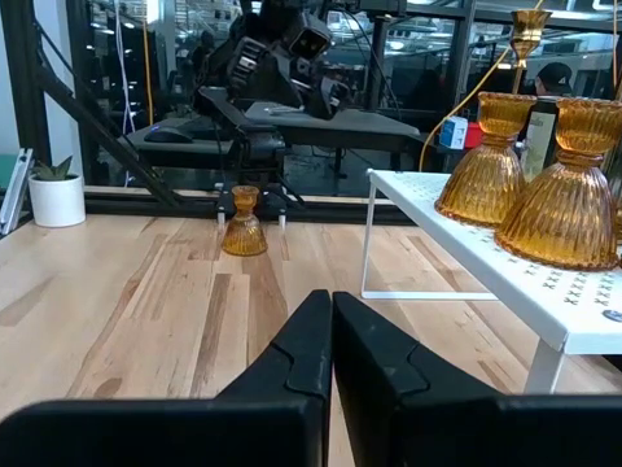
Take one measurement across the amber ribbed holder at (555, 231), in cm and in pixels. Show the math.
True span ≈ 9.2 cm
Edge pixels: (554, 265), (574, 99)
Apparent span = √((574 − 554)² + (265 − 99)²) = 167 px
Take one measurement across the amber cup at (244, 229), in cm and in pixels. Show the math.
True span ≈ 9.8 cm
Edge pixels: (244, 186), (244, 254)
Apparent span = 254 − 186 = 68 px
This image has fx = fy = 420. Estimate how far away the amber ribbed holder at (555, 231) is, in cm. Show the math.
Depth = focal length × true span ÷ apparent span = 420 × 9.2 ÷ 167 = 23.1 cm
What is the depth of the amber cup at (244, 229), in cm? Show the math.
Depth = focal length × true span ÷ apparent span = 420 × 9.8 ÷ 68 = 60.5 cm
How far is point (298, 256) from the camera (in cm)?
61.5
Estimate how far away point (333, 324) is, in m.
0.086
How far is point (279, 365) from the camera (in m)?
0.067
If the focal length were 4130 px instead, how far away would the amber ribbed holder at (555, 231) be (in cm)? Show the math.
Depth = focal length × true span ÷ apparent span = 4130 × 9.2 ÷ 167 = 227.5 cm
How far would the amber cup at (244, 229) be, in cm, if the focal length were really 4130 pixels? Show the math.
Depth = focal length × true span ÷ apparent span = 4130 × 9.8 ÷ 68 = 595.2 cm
